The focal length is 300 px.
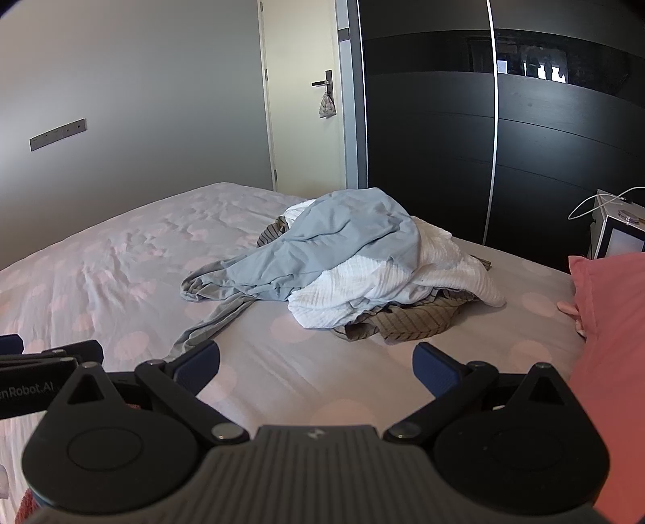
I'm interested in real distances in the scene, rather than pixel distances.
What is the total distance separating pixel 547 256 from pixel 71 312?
187.7 cm

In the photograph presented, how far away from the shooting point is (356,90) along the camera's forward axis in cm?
161.4

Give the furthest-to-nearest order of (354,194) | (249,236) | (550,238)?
(550,238)
(249,236)
(354,194)

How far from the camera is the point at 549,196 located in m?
1.121

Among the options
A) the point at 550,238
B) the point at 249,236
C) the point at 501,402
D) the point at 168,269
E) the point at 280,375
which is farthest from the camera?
the point at 550,238

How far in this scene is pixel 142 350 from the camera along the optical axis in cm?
40.8

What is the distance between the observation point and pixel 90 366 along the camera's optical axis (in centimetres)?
7.2

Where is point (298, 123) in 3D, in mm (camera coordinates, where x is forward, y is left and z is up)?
(2010, 133, 1098)

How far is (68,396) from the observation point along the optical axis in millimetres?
57

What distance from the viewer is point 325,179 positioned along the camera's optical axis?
6.806 feet

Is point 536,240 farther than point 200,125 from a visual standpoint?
No

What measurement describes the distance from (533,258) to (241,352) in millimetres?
1545

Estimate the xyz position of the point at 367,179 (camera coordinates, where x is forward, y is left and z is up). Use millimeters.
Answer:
(1882, -325, 612)

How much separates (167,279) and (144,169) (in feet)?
5.008

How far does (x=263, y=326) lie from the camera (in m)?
0.455

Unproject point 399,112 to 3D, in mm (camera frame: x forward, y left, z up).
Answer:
(1521, -471, 931)

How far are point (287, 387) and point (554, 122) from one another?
1532mm

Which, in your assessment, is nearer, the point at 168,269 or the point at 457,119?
the point at 168,269

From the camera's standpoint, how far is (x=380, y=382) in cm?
34.8

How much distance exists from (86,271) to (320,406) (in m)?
0.738

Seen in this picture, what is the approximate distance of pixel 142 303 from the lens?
1.697 feet

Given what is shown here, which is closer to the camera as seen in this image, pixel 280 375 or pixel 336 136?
pixel 280 375

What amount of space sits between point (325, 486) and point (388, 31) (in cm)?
195.1
